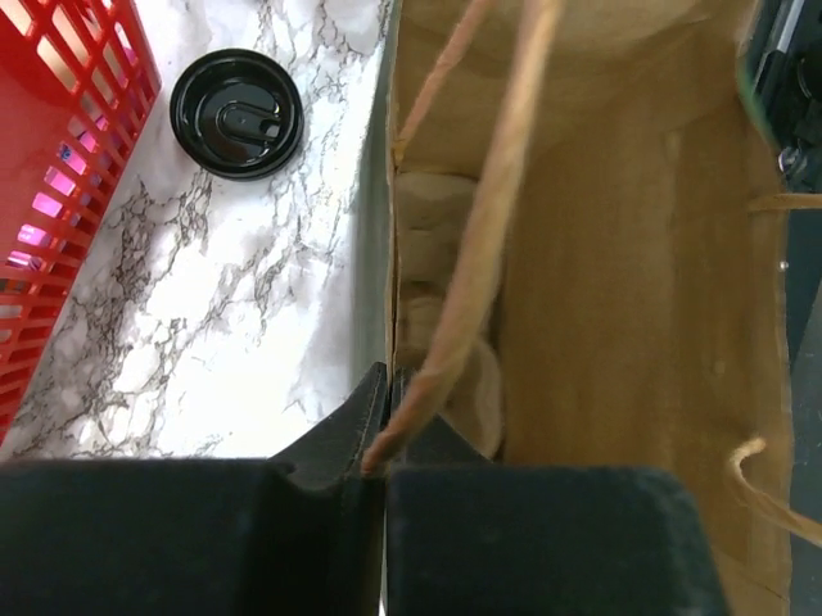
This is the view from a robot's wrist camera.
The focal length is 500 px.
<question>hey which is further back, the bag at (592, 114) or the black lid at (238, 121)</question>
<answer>The black lid</answer>
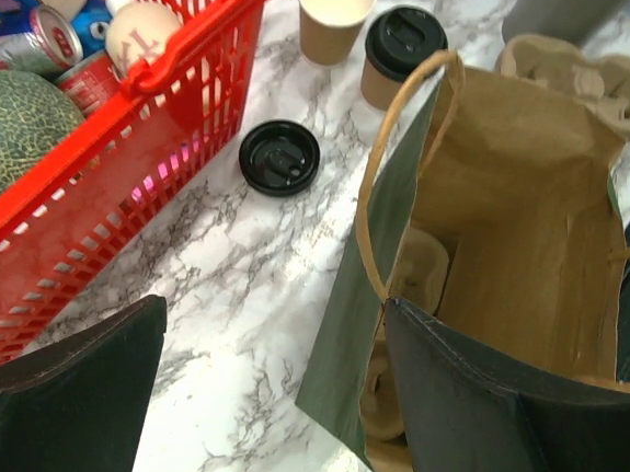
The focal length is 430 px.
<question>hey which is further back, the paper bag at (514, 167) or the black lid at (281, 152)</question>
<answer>The black lid</answer>
